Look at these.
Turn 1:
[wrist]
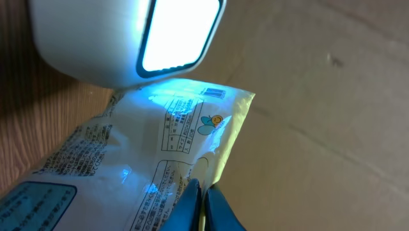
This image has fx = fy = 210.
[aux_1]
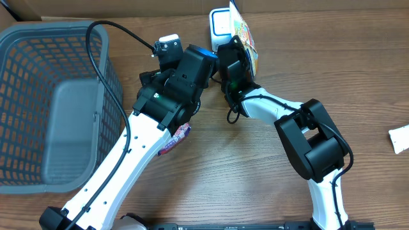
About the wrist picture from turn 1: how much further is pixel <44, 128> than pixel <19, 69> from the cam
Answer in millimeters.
46mm
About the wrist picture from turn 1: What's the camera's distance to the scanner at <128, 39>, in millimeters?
126mm
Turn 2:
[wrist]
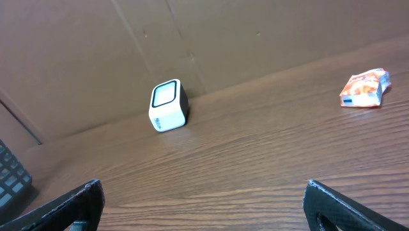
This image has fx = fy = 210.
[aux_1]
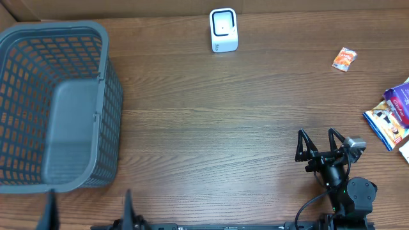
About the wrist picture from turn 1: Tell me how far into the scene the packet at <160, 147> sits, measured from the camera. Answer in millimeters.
115mm
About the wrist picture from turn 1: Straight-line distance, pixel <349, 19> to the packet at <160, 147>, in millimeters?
249mm
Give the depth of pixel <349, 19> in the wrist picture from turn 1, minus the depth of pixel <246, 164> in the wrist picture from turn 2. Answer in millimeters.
-110mm
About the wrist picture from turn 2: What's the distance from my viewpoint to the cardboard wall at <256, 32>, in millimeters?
535mm
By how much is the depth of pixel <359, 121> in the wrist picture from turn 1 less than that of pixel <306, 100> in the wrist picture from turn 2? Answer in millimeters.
146mm
